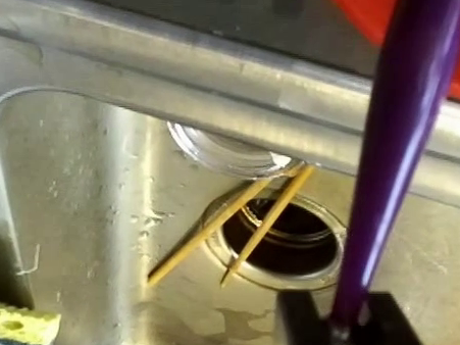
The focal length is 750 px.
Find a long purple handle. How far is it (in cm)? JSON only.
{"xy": [435, 1], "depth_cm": 12.6}
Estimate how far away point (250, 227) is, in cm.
56.7
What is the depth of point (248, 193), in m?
0.516
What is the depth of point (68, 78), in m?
0.294
